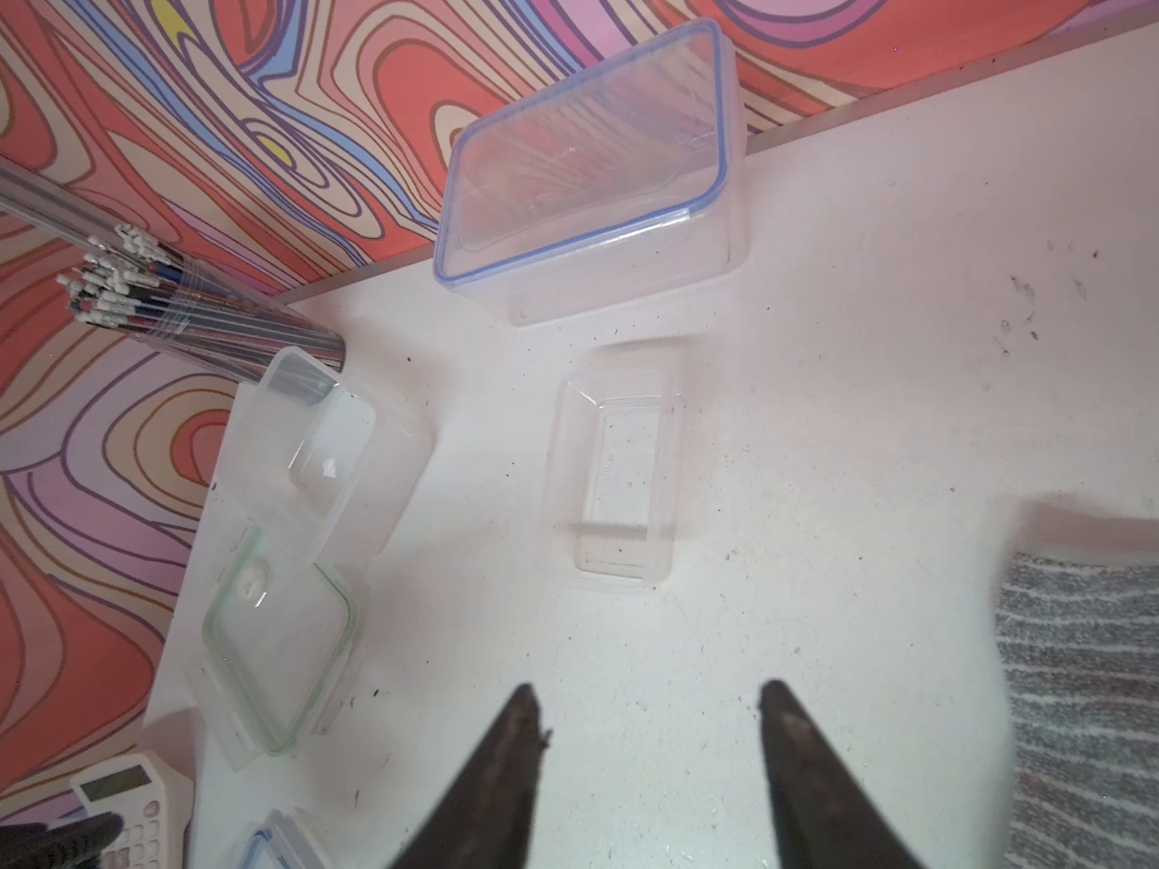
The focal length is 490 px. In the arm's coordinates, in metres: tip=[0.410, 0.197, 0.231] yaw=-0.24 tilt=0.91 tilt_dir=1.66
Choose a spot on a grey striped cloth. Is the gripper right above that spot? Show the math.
Grey striped cloth: at (1155, 765)
Spot straight below the gripper: (788, 668)
Gap right in the image ≈ 0.142 m
Gap up in the image ≈ -0.027 m
Image right, in the arm's axes = (cos(yaw), sin(yaw)) = (cos(-0.24), sin(-0.24)) = (0.971, -0.238)
Image up, in the arm's axes = (-sin(yaw), cos(yaw)) = (0.238, 0.971)
Move = gap right × image right + gap up × image up = 0.142 × (0.971, -0.238) + (-0.027) × (0.238, 0.971) = (0.131, -0.060) m
Target = tip + move = (0.410, 0.197) + (0.131, -0.060) = (0.541, 0.137) m
Length of the move = √(0.131² + (-0.060)²) = 0.144 m
Lined up (within 0.02 m)? 0.144 ≥ 0.02, so no
